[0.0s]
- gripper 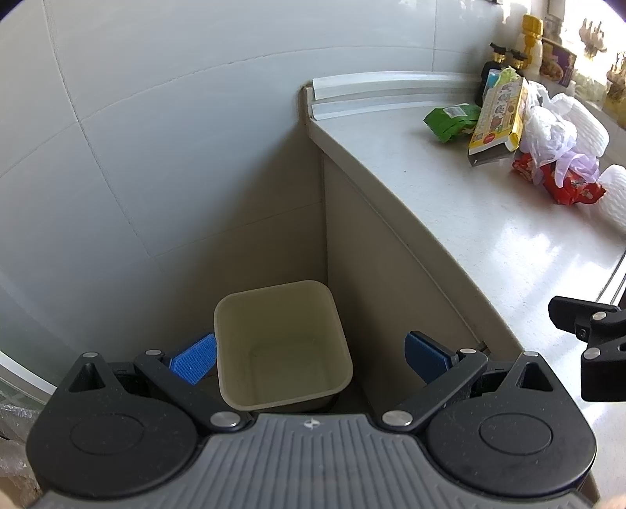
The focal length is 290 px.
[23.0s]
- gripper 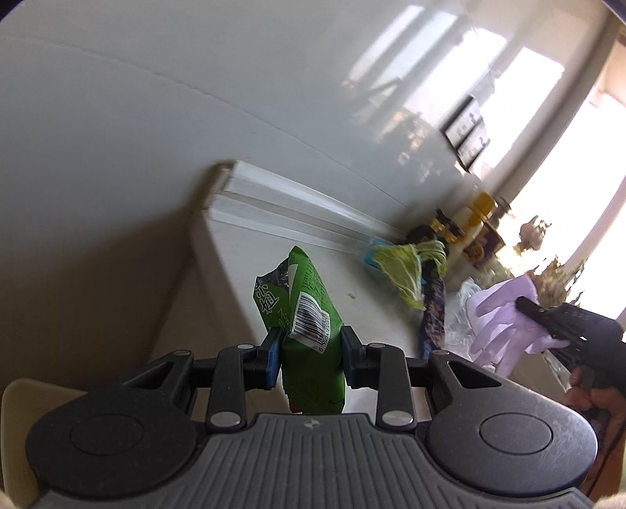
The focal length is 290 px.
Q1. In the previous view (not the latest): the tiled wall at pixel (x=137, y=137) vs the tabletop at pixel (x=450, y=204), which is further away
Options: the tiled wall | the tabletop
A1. the tiled wall

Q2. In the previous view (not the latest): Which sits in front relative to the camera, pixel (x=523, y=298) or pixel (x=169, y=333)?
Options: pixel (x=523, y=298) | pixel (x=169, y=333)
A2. pixel (x=523, y=298)

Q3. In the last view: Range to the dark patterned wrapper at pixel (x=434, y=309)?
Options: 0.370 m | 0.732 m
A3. 0.370 m

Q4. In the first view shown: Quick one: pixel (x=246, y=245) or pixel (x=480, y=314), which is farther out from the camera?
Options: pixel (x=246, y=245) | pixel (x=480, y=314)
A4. pixel (x=246, y=245)

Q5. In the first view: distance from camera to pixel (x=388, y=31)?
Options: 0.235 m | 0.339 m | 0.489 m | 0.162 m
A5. 0.339 m

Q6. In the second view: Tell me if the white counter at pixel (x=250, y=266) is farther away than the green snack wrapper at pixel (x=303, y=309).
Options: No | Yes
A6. Yes

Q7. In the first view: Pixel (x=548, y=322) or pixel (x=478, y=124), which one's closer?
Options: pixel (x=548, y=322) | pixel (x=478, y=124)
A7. pixel (x=548, y=322)

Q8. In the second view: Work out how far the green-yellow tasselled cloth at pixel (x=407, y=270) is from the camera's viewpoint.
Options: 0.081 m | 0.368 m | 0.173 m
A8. 0.368 m

